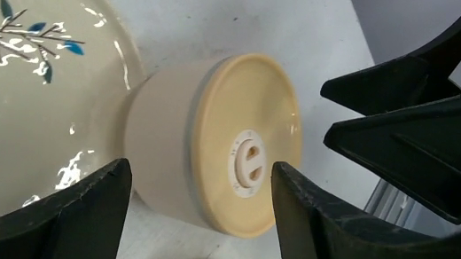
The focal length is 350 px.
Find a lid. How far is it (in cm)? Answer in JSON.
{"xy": [247, 129], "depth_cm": 21.8}
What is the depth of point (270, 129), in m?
0.238
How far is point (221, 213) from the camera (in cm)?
19.2
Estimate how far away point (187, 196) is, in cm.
18.9
